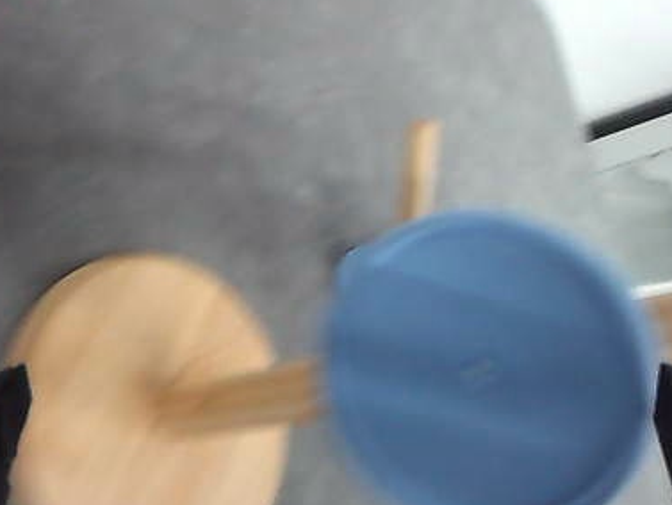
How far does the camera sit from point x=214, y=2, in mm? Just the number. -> 486
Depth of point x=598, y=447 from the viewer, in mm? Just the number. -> 127
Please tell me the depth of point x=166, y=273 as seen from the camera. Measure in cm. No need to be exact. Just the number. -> 39
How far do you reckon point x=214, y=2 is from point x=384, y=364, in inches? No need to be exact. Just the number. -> 15
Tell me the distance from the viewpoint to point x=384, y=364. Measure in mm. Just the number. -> 142
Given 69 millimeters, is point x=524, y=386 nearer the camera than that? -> no
